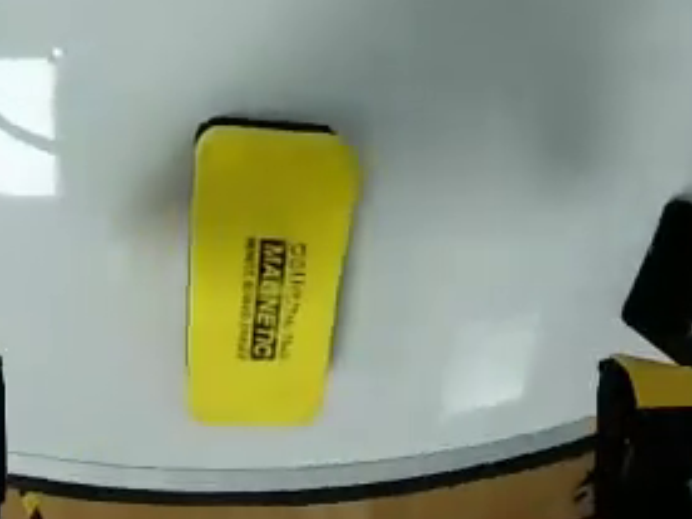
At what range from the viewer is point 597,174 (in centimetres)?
21.7

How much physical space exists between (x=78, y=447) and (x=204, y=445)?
0.191 ft

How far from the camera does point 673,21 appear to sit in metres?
0.197

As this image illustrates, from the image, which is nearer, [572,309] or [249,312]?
[249,312]

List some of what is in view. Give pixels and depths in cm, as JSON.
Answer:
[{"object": "eraser", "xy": [269, 267], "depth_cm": 16.4}]

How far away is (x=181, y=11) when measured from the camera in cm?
14.7

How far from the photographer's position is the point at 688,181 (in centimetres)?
23.8

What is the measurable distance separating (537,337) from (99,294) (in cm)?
19.6

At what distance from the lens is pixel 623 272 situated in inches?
9.71

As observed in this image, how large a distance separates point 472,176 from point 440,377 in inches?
3.75

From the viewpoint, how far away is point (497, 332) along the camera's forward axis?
0.237m

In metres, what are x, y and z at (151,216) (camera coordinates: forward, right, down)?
(0.174, -0.067, -0.013)

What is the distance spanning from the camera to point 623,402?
0.319 feet

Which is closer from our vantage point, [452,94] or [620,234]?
[452,94]

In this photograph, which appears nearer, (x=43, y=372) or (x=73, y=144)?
(x=73, y=144)

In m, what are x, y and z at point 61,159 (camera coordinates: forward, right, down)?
(0.157, -0.096, -0.030)

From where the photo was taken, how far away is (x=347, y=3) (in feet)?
0.523
